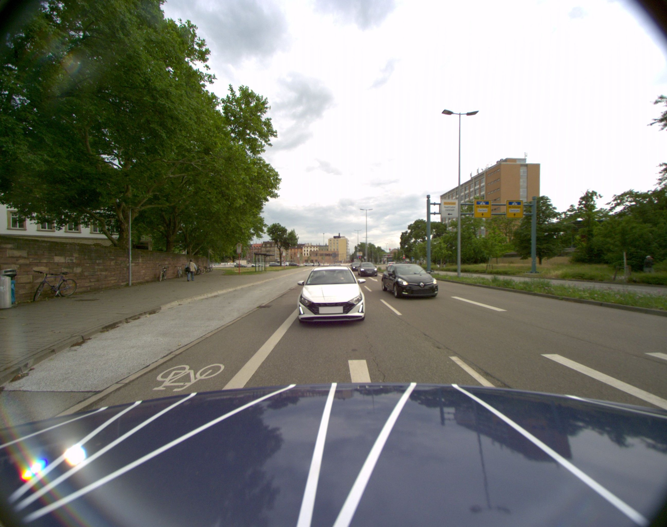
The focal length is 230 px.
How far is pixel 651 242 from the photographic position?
21.5m

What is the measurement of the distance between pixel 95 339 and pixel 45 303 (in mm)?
6174

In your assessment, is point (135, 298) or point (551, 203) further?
point (551, 203)

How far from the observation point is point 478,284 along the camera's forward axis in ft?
44.2

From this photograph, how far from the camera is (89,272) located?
36.0ft

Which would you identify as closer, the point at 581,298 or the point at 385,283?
the point at 581,298

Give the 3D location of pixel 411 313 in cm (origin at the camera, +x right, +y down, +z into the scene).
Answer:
(246, 151, 750)

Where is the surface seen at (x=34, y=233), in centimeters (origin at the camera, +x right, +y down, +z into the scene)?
(-4762, -512, 3712)

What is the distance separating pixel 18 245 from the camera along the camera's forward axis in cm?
809

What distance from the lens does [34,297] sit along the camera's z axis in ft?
28.1

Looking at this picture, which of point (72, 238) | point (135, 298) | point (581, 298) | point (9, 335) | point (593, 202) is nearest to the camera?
point (9, 335)

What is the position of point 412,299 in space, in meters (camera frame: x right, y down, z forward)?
(3.38, 1.43, 10.20)

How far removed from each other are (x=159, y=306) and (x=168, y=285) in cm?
763

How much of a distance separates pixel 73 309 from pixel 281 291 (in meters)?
8.75

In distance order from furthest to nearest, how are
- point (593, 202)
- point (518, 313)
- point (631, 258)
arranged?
1. point (593, 202)
2. point (631, 258)
3. point (518, 313)

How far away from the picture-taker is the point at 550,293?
8854 mm

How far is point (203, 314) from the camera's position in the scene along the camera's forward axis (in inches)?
317

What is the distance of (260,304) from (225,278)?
1299 cm

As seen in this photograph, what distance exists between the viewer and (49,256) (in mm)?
9074

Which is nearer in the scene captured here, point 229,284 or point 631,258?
point 229,284

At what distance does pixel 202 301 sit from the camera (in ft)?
34.3

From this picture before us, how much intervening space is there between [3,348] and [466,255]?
6163 centimetres

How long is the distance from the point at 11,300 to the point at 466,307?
14.5 meters
